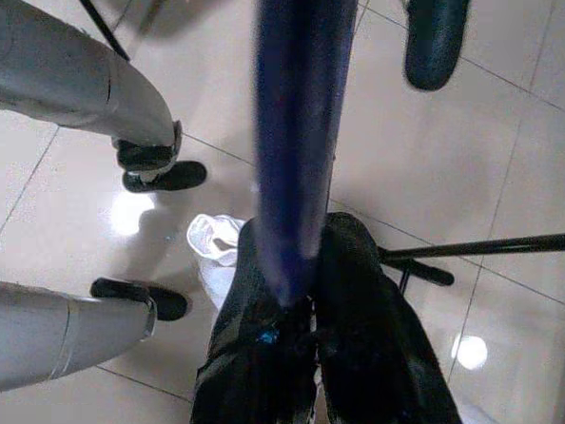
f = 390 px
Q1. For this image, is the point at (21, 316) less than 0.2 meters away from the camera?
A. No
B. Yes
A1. A. No

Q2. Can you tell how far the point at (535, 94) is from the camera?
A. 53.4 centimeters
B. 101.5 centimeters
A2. B. 101.5 centimeters

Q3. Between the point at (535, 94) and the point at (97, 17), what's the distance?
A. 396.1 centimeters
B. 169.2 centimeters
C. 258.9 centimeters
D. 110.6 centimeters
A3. D. 110.6 centimeters

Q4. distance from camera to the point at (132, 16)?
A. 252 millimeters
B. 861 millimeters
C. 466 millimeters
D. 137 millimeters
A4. B. 861 millimeters

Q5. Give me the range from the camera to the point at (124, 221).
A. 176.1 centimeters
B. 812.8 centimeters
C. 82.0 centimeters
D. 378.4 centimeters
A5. C. 82.0 centimeters

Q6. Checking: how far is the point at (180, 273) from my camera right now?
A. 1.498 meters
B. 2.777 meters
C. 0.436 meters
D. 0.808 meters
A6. D. 0.808 meters

